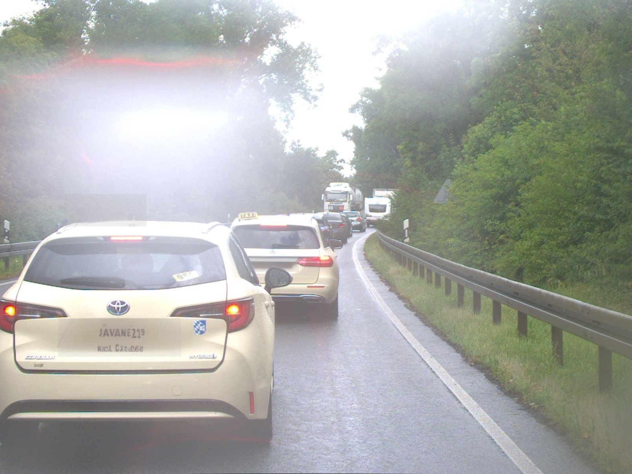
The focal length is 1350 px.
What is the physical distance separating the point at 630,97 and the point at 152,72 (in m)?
40.5

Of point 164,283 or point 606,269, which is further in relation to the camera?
point 606,269

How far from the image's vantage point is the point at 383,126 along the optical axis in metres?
63.5

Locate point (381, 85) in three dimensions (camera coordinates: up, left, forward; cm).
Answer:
(699, -307, 6305)

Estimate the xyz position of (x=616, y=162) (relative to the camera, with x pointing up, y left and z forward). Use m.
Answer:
(1.32, -5.33, 24.04)

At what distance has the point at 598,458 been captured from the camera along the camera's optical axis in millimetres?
8242

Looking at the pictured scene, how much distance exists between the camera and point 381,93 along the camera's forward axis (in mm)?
63144

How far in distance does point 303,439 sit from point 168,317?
5.88 feet

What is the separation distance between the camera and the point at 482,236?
117 ft

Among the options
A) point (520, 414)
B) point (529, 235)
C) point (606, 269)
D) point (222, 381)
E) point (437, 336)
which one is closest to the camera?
point (222, 381)

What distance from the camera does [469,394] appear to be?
37.0ft

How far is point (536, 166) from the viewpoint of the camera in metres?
33.2

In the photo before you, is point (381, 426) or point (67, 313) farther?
point (381, 426)

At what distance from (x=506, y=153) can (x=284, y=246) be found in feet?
64.8

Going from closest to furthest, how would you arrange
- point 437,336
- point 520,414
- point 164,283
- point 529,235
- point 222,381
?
point 222,381 < point 164,283 < point 520,414 < point 437,336 < point 529,235

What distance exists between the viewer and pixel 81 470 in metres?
7.88

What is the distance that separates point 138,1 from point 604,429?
61.0 metres

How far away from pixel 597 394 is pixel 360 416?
6.33 ft

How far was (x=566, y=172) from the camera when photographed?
2720cm

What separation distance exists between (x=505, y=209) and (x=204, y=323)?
2782 centimetres

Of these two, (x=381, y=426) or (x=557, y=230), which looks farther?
(x=557, y=230)

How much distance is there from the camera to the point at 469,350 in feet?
49.2

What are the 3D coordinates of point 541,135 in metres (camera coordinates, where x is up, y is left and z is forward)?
(2.67, -5.99, 36.09)
